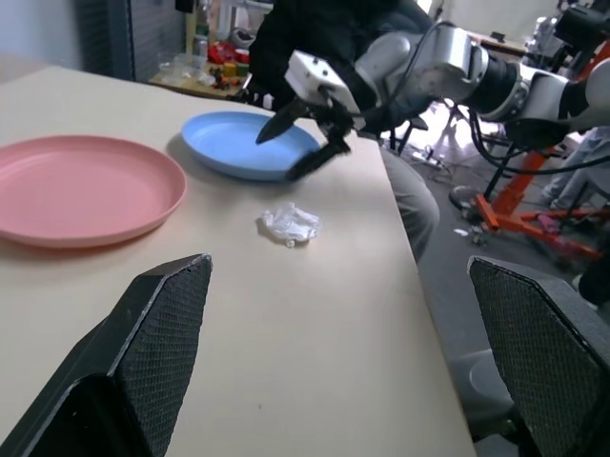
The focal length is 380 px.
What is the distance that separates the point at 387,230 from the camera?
1.388ft

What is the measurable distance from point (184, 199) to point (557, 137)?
0.42m

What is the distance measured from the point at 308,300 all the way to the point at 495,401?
27.0 centimetres

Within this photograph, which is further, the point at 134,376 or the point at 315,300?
the point at 315,300

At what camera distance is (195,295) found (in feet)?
0.30

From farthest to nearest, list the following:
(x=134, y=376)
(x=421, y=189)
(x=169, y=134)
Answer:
(x=421, y=189) → (x=169, y=134) → (x=134, y=376)

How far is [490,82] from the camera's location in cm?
39.7

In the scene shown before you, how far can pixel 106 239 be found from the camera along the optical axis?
1.008 ft

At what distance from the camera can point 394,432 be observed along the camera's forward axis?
242 mm

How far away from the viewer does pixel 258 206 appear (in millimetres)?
416

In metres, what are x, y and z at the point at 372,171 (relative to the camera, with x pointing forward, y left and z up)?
(0.538, -0.101, 0.088)

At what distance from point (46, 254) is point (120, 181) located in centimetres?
11.9

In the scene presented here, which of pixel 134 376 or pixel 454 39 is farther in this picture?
pixel 454 39

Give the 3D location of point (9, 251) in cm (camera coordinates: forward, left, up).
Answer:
(30.2, 24.2, -1.6)

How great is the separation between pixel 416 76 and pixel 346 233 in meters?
0.18

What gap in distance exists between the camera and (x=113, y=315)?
2.66 inches

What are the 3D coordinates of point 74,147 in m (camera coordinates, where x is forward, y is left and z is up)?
(0.428, 0.265, 0.100)

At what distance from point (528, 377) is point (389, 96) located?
386mm

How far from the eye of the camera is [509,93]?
1.315 ft

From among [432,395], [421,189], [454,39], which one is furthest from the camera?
[421,189]

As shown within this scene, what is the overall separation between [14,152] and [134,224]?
7.12 inches

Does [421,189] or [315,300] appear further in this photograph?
[421,189]

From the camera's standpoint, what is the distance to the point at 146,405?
0.213ft
